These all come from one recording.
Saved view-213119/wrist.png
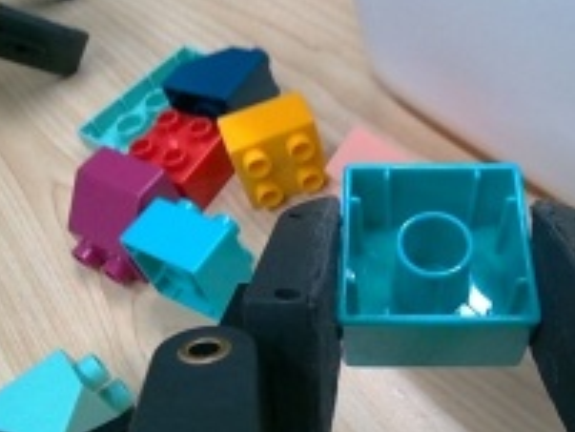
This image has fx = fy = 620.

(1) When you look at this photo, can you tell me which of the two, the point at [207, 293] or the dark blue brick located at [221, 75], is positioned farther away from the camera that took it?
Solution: The dark blue brick located at [221, 75].
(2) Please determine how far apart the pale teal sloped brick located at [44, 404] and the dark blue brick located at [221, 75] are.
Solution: 13.2cm.
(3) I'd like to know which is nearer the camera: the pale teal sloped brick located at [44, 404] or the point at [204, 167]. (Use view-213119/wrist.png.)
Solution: The pale teal sloped brick located at [44, 404].
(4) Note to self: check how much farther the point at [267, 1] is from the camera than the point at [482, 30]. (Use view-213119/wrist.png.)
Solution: 15.9cm.
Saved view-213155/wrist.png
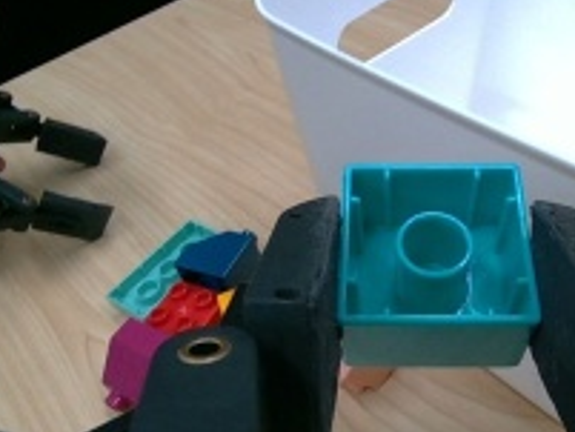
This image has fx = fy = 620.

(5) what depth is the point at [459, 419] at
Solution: 25.6cm.
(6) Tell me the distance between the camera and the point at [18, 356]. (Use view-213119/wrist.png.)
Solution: 22.3cm.
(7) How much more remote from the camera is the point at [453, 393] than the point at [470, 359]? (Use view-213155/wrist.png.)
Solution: 16.6cm.
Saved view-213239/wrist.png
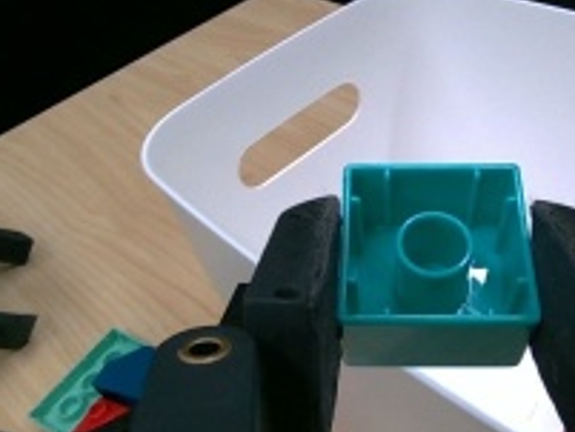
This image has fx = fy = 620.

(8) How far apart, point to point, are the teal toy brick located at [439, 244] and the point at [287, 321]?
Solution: 3.7cm.
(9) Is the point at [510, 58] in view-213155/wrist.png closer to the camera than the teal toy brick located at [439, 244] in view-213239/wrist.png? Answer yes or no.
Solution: No.
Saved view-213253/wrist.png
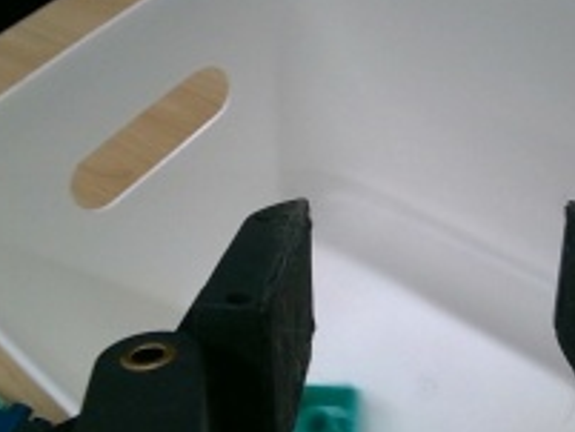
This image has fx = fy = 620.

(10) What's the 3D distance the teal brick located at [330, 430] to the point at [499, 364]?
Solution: 8.0cm.
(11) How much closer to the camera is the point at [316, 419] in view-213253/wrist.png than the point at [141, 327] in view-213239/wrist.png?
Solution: 13.4cm.
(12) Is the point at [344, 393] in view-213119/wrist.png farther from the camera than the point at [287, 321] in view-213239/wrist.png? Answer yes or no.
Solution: Yes.
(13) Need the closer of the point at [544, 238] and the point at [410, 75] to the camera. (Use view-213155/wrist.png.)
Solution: The point at [544, 238].
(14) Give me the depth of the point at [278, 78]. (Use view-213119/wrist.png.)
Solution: 28.9cm.
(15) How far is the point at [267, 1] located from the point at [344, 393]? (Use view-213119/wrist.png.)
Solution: 22.4cm.
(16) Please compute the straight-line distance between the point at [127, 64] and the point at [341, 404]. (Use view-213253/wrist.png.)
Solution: 16.2cm.
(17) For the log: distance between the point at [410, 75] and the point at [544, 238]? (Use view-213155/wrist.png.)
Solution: 25.6cm.
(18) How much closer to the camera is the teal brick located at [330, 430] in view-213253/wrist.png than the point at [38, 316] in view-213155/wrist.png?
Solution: 11.0cm.
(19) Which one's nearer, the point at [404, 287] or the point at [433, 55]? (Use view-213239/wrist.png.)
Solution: The point at [404, 287].
